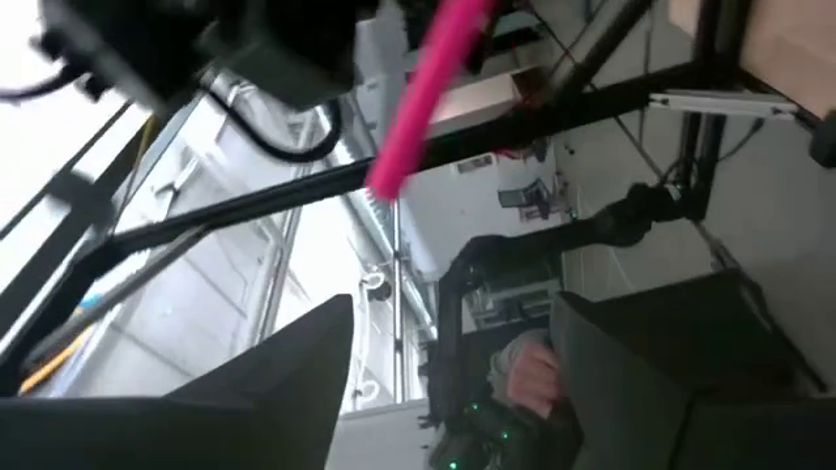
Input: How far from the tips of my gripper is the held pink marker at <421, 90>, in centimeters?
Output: 6 centimeters
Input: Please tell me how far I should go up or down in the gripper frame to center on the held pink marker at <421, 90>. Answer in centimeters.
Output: 5 centimeters up
